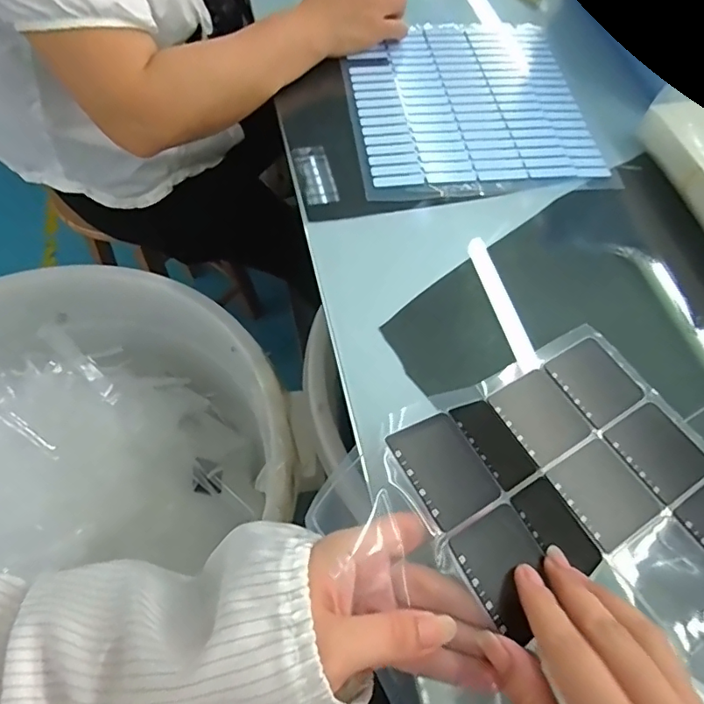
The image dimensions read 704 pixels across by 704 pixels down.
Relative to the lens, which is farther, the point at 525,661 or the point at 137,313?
the point at 137,313

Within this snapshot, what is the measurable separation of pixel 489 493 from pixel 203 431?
525 millimetres

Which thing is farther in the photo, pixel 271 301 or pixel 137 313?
pixel 271 301

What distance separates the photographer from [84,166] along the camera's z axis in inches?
26.03

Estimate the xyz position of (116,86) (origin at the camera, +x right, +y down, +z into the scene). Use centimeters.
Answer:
(-22.8, -25.6, 48.9)

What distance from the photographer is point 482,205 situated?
0.449m

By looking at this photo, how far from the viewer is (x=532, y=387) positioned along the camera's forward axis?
1.147ft

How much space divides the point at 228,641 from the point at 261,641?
0.53 inches

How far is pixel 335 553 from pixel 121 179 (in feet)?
2.106

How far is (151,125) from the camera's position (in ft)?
1.520

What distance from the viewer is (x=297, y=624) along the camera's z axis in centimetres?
20.8

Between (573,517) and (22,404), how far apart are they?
1.901 feet

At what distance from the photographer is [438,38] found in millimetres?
577

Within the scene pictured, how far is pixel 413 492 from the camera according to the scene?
257mm

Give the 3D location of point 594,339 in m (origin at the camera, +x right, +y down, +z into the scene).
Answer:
(0.179, -0.009, 0.373)

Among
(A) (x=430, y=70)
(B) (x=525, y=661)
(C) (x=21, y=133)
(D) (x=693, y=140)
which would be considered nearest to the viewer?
(B) (x=525, y=661)

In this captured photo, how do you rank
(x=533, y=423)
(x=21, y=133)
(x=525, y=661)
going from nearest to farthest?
(x=525, y=661) → (x=533, y=423) → (x=21, y=133)

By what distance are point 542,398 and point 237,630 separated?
24.0 centimetres

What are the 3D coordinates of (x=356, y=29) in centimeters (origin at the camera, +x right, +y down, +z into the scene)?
(0.5, -33.5, 52.6)

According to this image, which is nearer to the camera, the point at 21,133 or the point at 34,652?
the point at 34,652

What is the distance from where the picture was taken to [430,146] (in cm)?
48.0

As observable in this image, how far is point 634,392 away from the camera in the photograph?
357 millimetres

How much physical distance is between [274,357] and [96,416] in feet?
2.208
